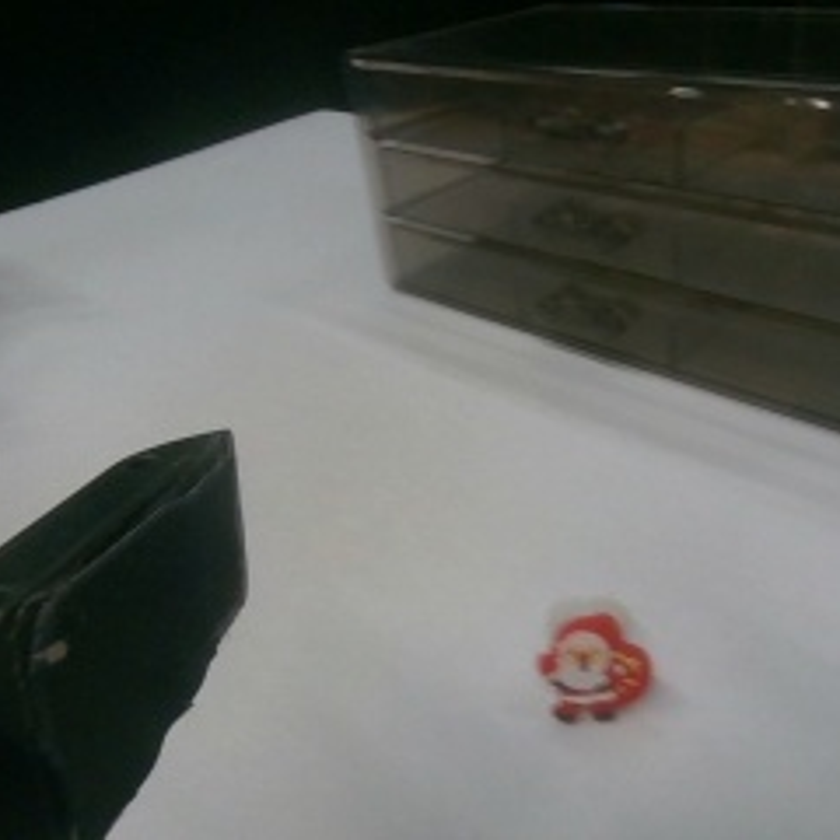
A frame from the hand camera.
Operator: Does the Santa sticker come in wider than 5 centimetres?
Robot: Nope
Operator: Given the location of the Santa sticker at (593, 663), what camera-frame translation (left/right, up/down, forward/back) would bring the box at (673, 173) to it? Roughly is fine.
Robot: 3 centimetres left, 13 centimetres down, 7 centimetres back
